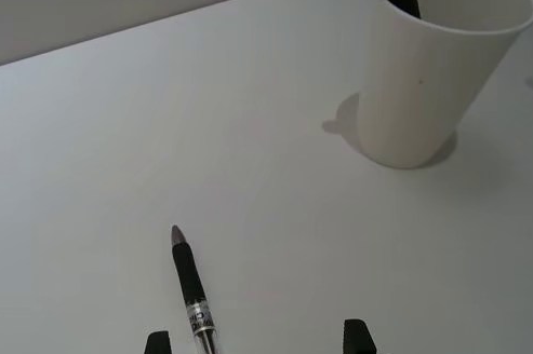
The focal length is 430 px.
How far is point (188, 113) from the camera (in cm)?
33.2
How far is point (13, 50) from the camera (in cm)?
37.5
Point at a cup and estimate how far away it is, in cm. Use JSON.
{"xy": [430, 64], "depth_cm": 22.6}
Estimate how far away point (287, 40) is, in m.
0.406
